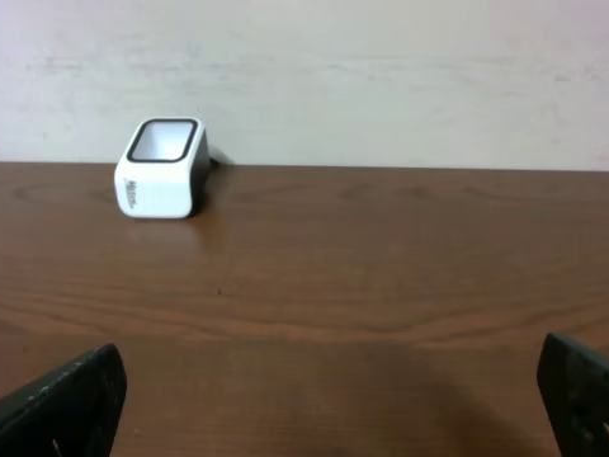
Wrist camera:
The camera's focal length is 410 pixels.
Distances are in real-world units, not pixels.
The point at (x=589, y=221) lies at a distance from the point at (x=429, y=227) of about 18.5 centimetres.
From the lens, the point at (x=463, y=284) is about 36.8 centimetres away.
The point at (x=385, y=28) and the point at (x=420, y=339) sit about 36.9 centimetres from each other.
Measured point to point, the point at (x=37, y=137) and the point at (x=366, y=309) are 55.4 centimetres apart.
